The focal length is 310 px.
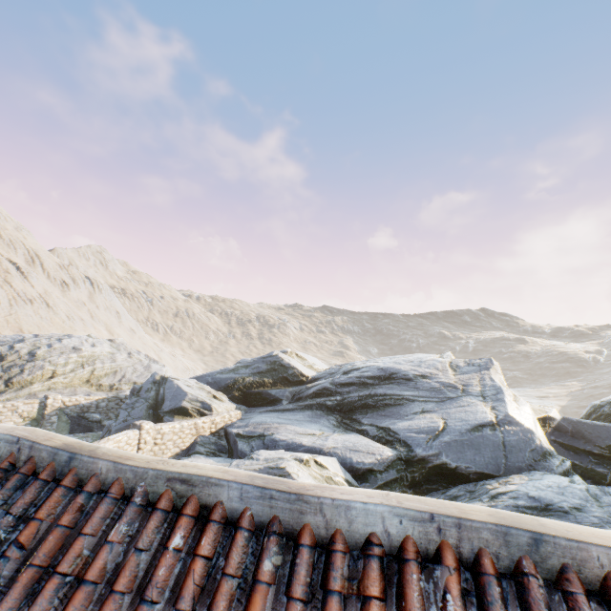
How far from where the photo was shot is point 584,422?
13586mm

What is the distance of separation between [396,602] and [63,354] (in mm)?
30324

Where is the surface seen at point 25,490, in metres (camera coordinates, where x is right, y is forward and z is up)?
(-1.92, 2.10, -1.27)

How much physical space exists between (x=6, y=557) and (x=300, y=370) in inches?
871

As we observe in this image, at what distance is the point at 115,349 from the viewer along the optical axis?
29734 mm

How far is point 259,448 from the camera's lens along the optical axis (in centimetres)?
1341

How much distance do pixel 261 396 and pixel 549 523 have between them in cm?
2037

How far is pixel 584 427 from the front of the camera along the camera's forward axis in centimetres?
1355

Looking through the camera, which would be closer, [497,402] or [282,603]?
[282,603]

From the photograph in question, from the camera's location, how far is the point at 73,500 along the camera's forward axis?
2029 mm

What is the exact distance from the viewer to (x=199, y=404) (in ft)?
57.0

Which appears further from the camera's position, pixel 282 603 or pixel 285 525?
pixel 285 525

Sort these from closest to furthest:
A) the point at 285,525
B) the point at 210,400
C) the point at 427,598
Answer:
the point at 427,598
the point at 285,525
the point at 210,400

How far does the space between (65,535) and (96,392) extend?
25.5 m

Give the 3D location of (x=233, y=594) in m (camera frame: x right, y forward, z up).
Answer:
(-0.37, 1.58, -1.49)

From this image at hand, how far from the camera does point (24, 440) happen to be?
2.29 m

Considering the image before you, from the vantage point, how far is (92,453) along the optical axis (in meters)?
2.20

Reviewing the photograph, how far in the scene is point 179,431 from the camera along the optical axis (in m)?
14.8

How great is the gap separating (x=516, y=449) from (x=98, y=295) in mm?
91685

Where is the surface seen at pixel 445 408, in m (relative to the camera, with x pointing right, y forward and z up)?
(6.57, 14.36, -4.82)

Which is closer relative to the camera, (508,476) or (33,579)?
(33,579)

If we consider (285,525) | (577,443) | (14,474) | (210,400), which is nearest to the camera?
(285,525)

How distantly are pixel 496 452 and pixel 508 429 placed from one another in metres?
1.17
